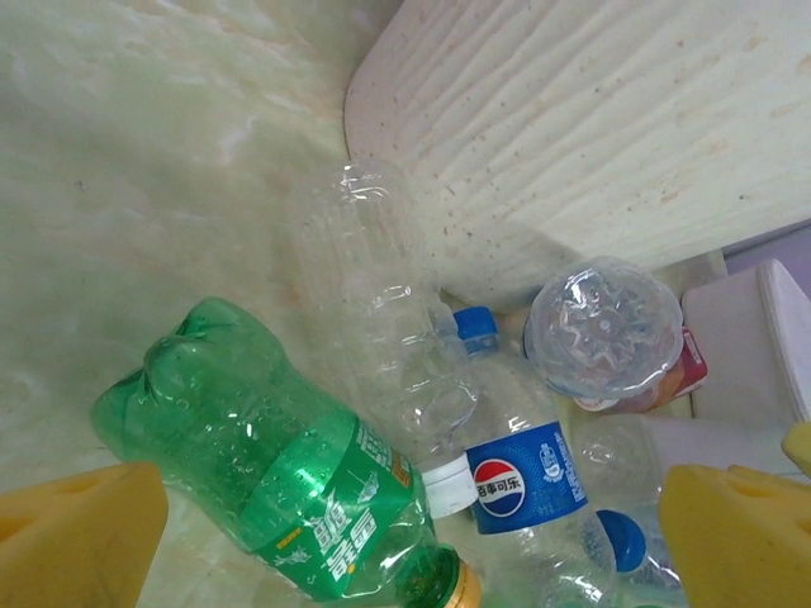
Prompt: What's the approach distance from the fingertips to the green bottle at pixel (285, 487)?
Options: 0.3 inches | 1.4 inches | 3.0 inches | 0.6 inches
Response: 1.4 inches

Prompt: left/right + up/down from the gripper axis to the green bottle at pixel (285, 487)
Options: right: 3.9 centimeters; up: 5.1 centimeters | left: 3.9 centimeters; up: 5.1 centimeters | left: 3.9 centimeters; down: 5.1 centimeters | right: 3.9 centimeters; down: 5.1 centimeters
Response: left: 3.9 centimeters; down: 5.1 centimeters

